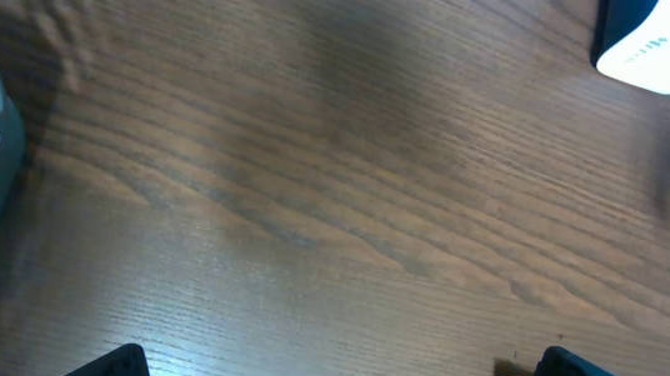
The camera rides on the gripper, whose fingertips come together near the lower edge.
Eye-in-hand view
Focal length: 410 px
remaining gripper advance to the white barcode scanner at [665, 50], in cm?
Approx. 23.2 cm.
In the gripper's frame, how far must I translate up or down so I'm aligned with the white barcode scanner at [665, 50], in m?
Go 0.059 m up.
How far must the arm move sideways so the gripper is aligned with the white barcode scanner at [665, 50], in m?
0.225 m to the right or so.
